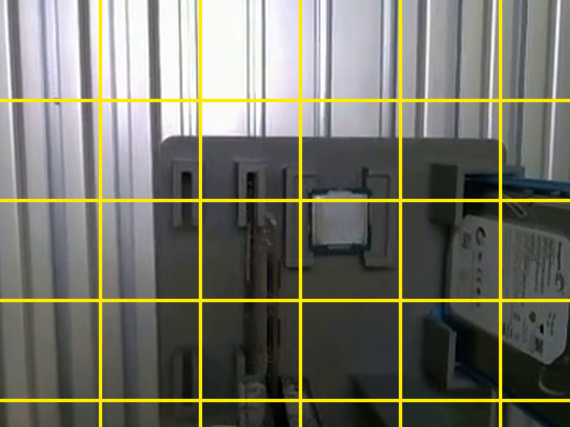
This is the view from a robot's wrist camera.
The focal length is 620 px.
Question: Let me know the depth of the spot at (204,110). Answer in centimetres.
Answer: 35.7

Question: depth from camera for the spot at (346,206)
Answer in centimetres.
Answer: 35.5

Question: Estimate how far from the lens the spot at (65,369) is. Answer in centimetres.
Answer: 36.2

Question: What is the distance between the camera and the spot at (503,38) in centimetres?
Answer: 37.7

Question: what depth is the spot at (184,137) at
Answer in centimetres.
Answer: 35.1

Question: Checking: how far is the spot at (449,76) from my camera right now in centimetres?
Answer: 37.7

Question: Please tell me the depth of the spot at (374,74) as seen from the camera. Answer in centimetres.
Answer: 36.8

